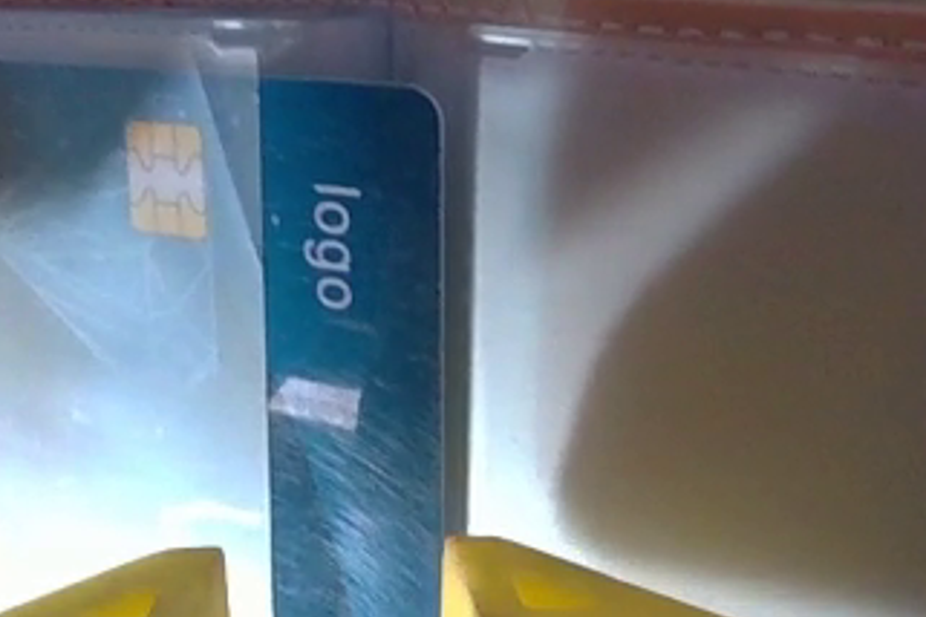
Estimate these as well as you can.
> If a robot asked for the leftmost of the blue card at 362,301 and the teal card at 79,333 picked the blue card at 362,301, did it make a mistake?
yes
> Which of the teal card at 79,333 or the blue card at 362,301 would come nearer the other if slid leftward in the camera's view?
the blue card
